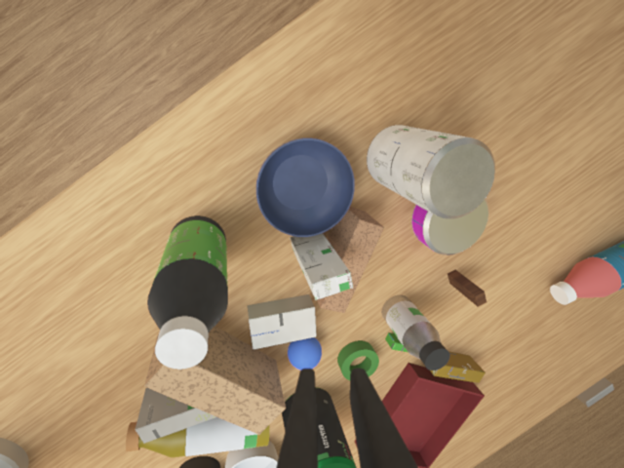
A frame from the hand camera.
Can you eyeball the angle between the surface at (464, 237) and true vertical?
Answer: 90 deg
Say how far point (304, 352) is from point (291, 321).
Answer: 45 mm
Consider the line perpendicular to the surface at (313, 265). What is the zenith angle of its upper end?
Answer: 90 deg
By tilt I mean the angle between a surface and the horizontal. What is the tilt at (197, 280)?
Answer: 65 deg
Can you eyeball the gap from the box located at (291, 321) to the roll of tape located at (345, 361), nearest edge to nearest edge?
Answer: 68 mm
